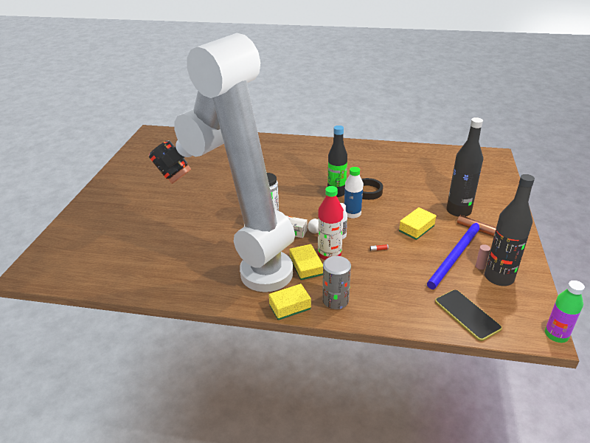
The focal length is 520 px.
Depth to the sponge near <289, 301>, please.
That's 4.1 feet.
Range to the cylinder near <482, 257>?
Roughly 4.5 feet.
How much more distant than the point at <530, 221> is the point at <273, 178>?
About 1.0 feet.
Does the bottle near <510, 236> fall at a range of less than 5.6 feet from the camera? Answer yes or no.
yes
